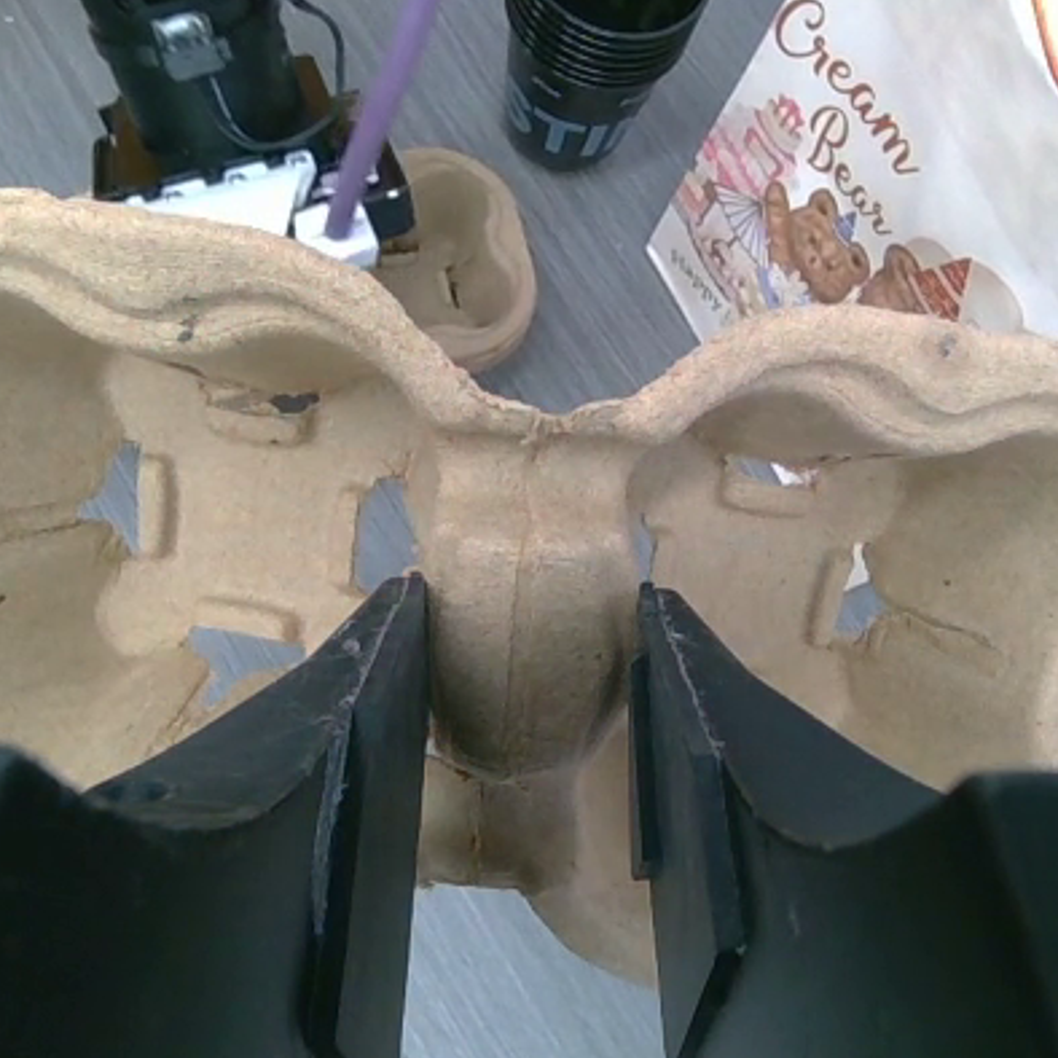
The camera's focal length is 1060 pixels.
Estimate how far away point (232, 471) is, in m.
0.181
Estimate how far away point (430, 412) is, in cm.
13.7
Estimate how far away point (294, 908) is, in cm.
6.1
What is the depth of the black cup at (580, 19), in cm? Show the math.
Physical span ≈ 8.3 cm
Edge pixels: (505, 4), (687, 41)
Span in pixels = √((687 - 505)² + (41 - 4)²) = 186 px
Depth = focal length × physical span / span in pixels = 1060 × 8.3 / 186 = 47.3 cm
